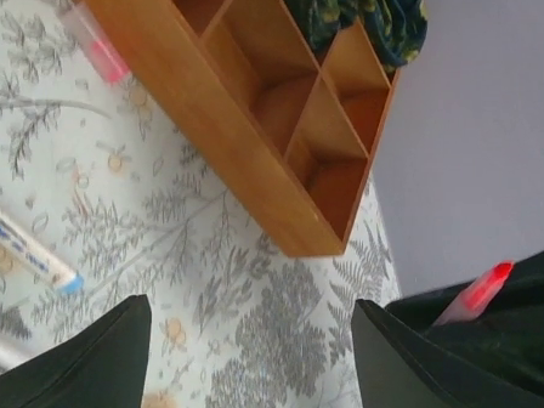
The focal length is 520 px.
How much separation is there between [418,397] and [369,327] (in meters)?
0.037

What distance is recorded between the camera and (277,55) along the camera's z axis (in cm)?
35.7

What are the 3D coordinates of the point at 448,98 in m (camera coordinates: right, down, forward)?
(0.177, -0.105, 0.535)

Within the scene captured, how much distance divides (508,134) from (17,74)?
447 mm

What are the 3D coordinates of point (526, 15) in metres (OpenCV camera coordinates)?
(0.225, -0.166, 0.476)

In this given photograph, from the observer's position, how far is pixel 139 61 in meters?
0.279

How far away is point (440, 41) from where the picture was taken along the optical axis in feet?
1.703

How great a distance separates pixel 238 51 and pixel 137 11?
0.115m

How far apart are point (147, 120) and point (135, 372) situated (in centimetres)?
19.3

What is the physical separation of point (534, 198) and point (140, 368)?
50.0 centimetres

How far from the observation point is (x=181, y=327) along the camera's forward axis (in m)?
0.297

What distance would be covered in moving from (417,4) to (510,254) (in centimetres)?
27.8

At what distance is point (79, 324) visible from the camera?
0.244m

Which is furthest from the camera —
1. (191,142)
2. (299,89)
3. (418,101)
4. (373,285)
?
(418,101)

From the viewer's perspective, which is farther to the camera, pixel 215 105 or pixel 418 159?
pixel 418 159

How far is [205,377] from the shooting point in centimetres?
30.8

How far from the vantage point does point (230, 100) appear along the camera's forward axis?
0.917 ft

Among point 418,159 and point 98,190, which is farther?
point 418,159

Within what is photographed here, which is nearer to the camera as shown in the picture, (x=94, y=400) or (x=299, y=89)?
(x=94, y=400)

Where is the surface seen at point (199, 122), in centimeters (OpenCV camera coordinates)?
(-4.2, -4.6, 30.2)

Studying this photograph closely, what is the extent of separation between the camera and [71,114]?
0.254 m

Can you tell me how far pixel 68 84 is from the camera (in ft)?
0.838

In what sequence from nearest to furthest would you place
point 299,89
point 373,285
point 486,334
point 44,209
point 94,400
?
1. point 94,400
2. point 486,334
3. point 44,209
4. point 299,89
5. point 373,285
